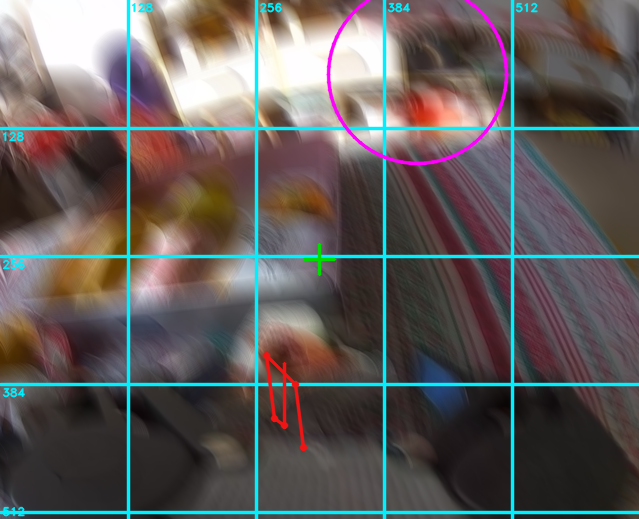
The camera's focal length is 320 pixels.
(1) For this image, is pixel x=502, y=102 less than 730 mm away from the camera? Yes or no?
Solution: No
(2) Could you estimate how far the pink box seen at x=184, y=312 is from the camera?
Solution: 165 mm
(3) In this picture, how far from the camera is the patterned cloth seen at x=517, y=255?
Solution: 195 mm
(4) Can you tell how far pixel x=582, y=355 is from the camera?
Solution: 133 mm
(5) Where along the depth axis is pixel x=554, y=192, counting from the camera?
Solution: 239 mm
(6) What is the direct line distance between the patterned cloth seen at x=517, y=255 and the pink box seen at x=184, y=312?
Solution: 218 mm
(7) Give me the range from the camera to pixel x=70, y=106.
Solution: 1117 mm
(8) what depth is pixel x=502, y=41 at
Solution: 797 mm
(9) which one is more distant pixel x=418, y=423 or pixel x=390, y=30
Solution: Pixel x=390, y=30
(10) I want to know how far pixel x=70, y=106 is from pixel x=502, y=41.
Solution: 1906 mm
